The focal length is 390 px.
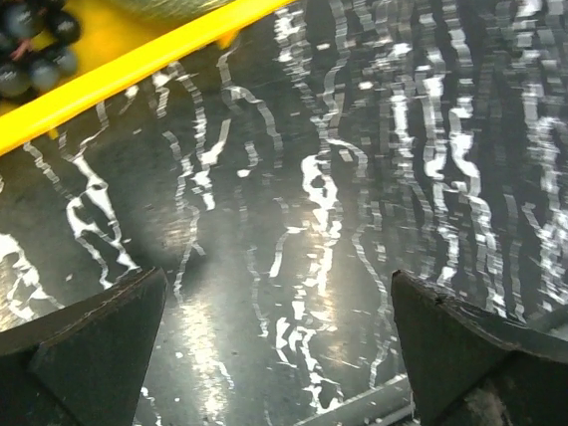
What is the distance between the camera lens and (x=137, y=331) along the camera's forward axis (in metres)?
0.119

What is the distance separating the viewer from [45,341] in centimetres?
7.4

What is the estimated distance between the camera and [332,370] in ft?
1.009

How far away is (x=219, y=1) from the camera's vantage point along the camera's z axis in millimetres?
209

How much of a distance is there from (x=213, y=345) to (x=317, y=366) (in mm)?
88

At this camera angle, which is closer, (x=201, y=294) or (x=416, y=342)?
(x=416, y=342)

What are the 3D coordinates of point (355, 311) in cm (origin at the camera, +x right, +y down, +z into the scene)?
(5.9, 8.1, 31.9)

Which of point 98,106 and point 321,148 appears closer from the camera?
point 98,106

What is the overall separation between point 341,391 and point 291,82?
249 millimetres

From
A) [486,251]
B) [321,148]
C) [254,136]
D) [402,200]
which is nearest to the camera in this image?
[254,136]

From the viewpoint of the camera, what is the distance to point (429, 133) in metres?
0.362

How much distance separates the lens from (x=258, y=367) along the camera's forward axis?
281mm

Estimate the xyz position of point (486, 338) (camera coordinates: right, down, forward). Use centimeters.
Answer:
(4.3, 2.6, 8.1)

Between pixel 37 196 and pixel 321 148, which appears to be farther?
pixel 321 148

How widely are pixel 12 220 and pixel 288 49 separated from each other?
0.725 ft

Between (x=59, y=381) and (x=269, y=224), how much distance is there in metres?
0.216

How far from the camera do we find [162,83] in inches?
10.19

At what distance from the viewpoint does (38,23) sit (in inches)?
7.68

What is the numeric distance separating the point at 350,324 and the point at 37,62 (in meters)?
0.276

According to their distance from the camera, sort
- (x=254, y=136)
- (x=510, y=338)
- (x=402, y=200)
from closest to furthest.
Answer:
(x=510, y=338) < (x=254, y=136) < (x=402, y=200)

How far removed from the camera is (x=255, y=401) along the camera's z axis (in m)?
0.279

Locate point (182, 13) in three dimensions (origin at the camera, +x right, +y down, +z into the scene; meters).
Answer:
(-0.054, -0.106, 0.207)

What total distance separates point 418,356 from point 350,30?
0.287m
